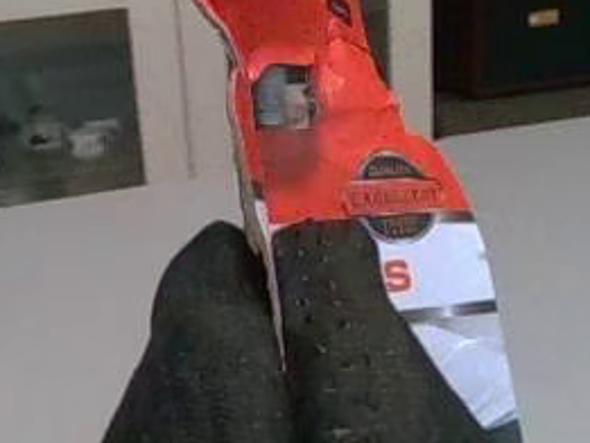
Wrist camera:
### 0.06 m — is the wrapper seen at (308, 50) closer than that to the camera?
No

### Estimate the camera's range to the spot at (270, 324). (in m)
0.081

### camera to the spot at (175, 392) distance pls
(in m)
0.069

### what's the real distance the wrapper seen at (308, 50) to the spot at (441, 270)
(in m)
0.035

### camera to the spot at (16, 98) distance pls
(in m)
1.097

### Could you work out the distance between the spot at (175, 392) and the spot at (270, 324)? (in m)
0.015

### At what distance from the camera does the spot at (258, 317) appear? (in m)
0.081

